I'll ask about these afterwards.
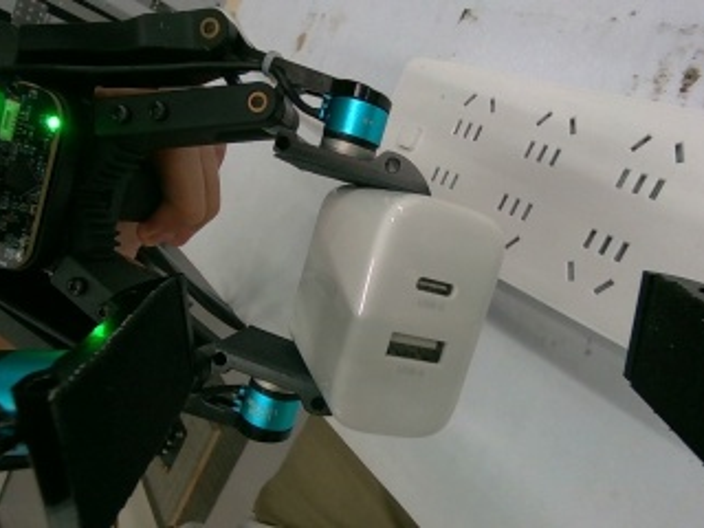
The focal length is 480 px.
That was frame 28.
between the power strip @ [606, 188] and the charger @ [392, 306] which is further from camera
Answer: The power strip.
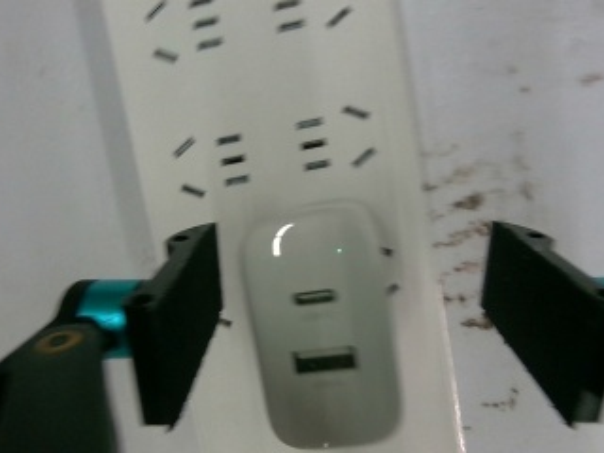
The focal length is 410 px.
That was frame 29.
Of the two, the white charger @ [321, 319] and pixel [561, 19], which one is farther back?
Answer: Pixel [561, 19].
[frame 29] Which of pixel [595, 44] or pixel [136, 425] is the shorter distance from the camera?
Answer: Pixel [595, 44].
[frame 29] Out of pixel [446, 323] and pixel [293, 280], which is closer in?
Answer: Pixel [293, 280].
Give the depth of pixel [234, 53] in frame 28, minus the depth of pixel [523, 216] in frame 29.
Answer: -0.045 m.
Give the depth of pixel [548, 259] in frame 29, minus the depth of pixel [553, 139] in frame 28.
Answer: -0.122 m.
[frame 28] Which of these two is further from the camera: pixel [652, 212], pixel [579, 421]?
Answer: Pixel [579, 421].
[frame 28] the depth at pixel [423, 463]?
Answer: Around 0.246 m.
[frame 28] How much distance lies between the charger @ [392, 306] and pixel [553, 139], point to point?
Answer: Around 0.157 m.
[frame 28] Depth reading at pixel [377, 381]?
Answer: Around 0.080 m.
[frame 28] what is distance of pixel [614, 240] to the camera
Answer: Around 0.176 m.
